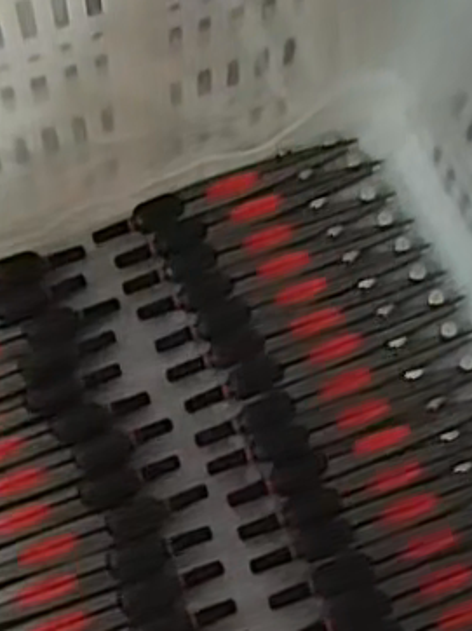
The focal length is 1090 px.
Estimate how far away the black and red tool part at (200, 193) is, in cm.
51.8
